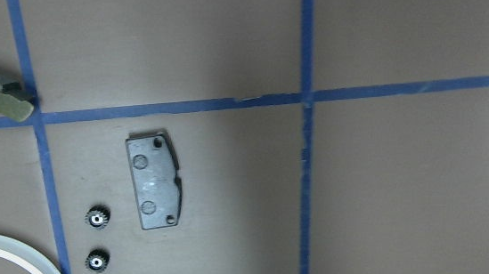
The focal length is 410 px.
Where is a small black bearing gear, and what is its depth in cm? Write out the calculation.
Position in the image: (98, 260)
Opposite edges: (92, 271), (102, 250)
Apparent size = √((102 − 92)² + (271 − 250)²) = 23 px
Physical size ≈ 2.5 cm
Distance from the camera = focal length × physical size / apparent size = 410 × 2.5 / 23 = 44.6 cm
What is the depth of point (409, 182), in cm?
42.8
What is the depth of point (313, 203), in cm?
43.2
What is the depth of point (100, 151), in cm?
40.9
